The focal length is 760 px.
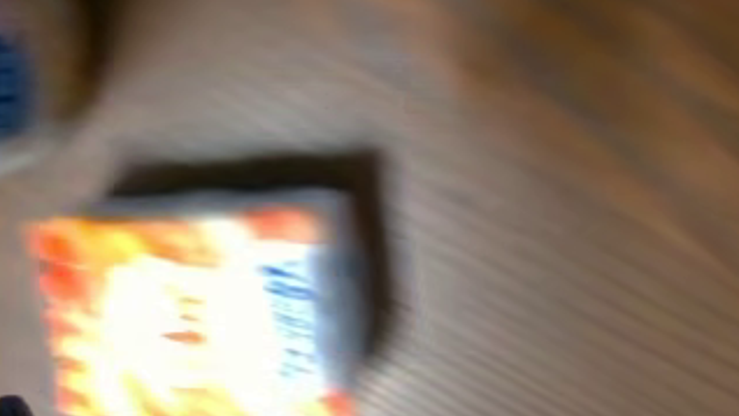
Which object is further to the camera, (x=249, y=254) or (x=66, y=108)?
(x=66, y=108)

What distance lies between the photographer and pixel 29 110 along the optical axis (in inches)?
6.71

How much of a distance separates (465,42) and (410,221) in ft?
0.149

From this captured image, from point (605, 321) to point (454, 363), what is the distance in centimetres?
3.9

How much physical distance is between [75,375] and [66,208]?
0.047 metres

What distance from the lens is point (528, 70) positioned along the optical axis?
0.556ft

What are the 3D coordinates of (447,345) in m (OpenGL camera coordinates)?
(0.020, -0.034, -0.192)

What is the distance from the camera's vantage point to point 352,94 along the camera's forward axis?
18.0 cm

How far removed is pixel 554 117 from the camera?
0.171 meters

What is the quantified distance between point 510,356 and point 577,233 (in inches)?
1.42

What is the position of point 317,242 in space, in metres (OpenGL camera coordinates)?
(-0.011, -0.007, -0.165)

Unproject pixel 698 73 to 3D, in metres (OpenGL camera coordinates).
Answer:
(0.073, 0.030, -0.161)

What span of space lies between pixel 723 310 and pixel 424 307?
71 millimetres

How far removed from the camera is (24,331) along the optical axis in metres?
0.221

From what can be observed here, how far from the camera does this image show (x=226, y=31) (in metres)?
0.183

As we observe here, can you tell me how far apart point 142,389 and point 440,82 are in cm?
10.0

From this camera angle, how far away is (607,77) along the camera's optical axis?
16.6 centimetres

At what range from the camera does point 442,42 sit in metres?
0.172

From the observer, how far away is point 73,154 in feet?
0.663
